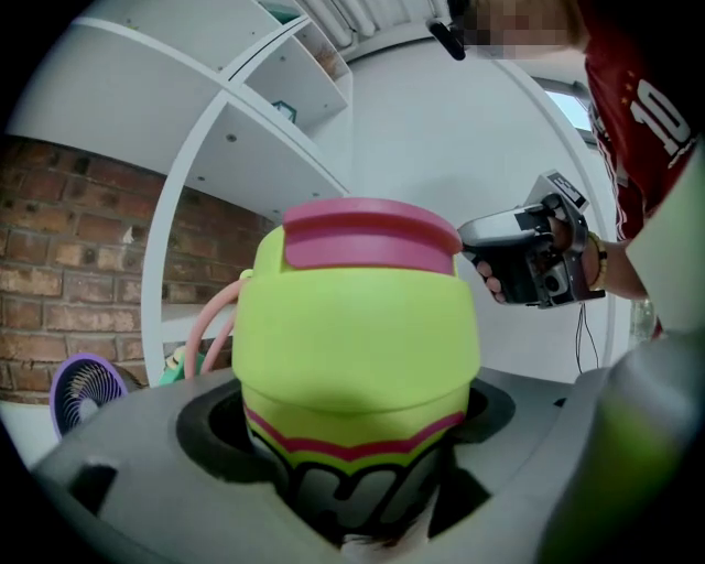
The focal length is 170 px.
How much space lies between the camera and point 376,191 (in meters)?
0.536

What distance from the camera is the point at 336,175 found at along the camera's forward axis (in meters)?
0.294

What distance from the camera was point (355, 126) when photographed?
607 millimetres

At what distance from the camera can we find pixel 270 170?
0.758 feet

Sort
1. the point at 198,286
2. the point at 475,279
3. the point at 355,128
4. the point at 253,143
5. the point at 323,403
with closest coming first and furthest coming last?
the point at 323,403 → the point at 253,143 → the point at 198,286 → the point at 475,279 → the point at 355,128

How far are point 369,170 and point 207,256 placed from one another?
595mm

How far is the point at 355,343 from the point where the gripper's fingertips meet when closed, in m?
0.075

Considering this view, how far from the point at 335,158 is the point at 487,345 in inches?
24.48

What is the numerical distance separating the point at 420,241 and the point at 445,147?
2.122 feet

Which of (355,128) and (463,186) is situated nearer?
(463,186)

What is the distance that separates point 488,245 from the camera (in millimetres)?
127

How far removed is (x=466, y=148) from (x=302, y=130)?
0.550 m

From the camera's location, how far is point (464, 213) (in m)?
0.408

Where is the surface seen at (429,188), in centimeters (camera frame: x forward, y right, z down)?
(45.6, 23.5, -28.8)

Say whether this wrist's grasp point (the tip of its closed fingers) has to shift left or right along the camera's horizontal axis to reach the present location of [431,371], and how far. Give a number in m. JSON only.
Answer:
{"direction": "right", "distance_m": 0.018}

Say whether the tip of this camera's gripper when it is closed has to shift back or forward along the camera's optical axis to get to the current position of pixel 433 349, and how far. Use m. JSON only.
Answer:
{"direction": "back", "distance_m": 0.061}

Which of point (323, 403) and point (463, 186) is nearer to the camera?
point (323, 403)

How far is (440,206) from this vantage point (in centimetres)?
43.9

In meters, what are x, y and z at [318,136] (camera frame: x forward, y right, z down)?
(0.393, -0.103, -0.427)

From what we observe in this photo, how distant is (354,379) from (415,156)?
26.32 inches

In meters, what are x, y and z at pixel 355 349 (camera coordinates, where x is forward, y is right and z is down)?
(0.045, 0.000, 0.020)

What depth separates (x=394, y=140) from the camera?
51.8cm

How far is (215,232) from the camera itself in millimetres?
354

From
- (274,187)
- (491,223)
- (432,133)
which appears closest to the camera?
(491,223)

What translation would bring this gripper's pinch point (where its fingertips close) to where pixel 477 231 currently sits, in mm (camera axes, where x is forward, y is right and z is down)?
(21, 108, -99)

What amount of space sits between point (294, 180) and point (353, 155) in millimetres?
482

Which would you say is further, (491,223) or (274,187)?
(274,187)
